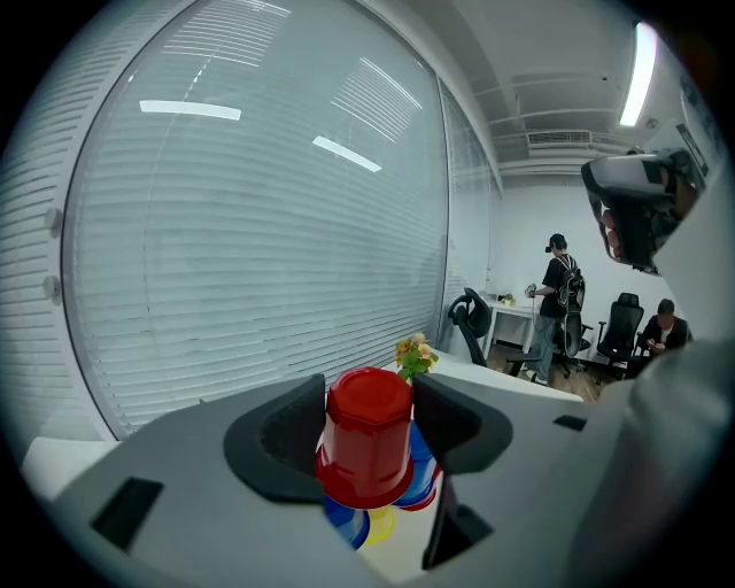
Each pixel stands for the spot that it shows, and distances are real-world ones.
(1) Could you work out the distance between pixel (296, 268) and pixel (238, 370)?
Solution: 0.225 metres
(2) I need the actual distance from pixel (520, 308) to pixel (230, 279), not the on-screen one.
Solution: 2.806 metres
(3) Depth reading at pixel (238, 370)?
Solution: 0.259 metres
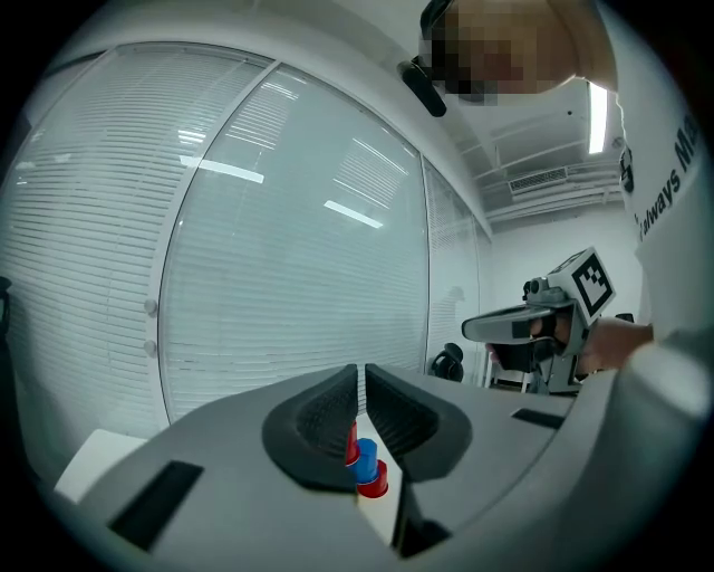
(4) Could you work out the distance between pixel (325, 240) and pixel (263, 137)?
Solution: 0.428 metres
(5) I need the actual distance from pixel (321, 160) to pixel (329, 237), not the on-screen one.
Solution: 0.320 metres
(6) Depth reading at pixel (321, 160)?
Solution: 0.557 metres
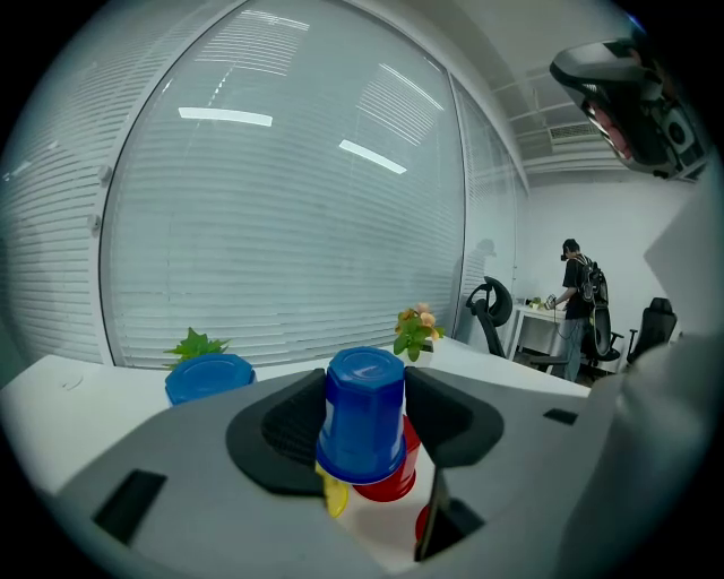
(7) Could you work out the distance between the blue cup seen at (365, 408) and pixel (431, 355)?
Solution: 0.284 metres
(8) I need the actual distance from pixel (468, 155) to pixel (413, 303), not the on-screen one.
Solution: 0.838 metres
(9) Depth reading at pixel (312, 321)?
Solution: 0.381 metres
